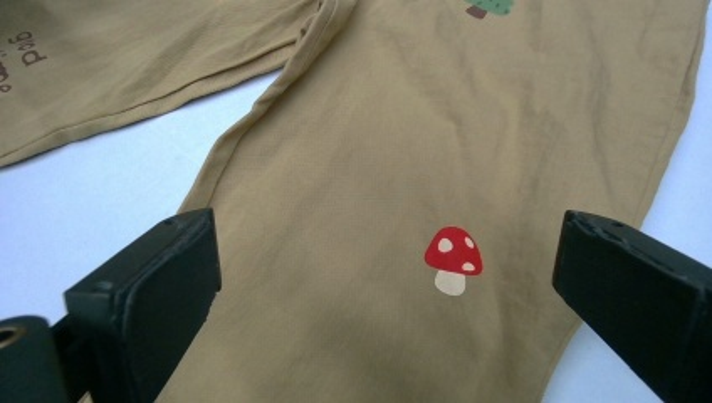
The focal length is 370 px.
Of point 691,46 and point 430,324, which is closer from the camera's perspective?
point 430,324

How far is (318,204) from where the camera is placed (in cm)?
16.0

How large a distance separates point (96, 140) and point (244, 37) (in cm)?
9.6

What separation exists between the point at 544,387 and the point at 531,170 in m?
0.09

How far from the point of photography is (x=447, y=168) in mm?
166

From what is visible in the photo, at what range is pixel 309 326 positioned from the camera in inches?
5.37

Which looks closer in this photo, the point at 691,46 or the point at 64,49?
the point at 691,46

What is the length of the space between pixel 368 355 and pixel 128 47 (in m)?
0.21

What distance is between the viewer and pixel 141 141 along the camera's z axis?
0.18 metres

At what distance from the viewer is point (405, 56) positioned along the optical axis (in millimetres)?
200

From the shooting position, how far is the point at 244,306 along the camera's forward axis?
0.14m

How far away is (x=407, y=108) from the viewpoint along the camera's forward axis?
183 mm

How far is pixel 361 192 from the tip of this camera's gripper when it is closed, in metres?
0.05

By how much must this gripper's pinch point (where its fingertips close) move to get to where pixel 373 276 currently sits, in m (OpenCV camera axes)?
(-0.002, 0.023, 0.032)

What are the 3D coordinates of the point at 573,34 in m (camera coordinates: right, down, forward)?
(0.121, -0.093, 0.201)

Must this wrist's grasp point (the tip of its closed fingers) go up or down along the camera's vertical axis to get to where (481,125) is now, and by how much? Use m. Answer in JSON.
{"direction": "up", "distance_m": 0.043}

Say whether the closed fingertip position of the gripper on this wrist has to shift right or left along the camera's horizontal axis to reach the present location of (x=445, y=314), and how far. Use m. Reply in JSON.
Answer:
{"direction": "right", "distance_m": 0.025}

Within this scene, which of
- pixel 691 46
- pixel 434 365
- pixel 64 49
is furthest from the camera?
pixel 64 49

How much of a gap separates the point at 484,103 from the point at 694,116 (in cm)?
10.1

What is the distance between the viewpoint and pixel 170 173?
0.17 meters

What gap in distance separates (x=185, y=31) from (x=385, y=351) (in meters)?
0.21

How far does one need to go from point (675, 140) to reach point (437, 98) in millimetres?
107

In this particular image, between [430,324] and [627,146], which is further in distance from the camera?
[627,146]

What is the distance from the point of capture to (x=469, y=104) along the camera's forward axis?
183mm

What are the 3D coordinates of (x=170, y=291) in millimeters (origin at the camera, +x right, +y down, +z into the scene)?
(-34, 17, 67)

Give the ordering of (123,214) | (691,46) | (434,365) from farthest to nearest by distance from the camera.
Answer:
(691,46), (123,214), (434,365)

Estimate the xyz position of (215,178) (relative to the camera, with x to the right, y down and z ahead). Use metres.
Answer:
(-0.064, -0.010, 0.168)
